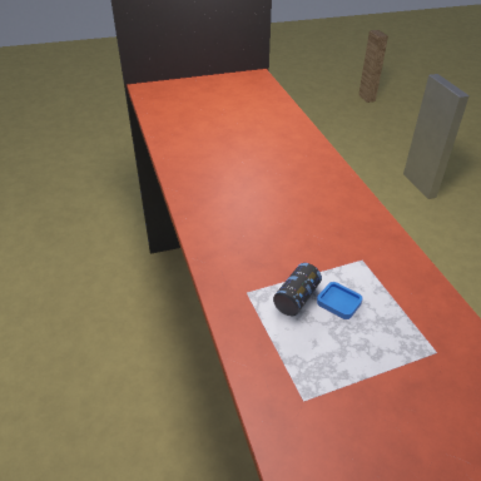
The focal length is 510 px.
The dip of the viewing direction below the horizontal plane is 41°.
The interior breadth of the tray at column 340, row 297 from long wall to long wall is 6.2cm.
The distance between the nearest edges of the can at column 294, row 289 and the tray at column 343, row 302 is 1.3cm.
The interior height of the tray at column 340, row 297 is 1.0cm.
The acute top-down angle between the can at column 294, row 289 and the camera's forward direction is 33°.
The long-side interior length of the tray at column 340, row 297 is 7.3cm.
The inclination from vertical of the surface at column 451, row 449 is 90°.
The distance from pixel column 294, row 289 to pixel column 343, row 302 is 13.3cm.
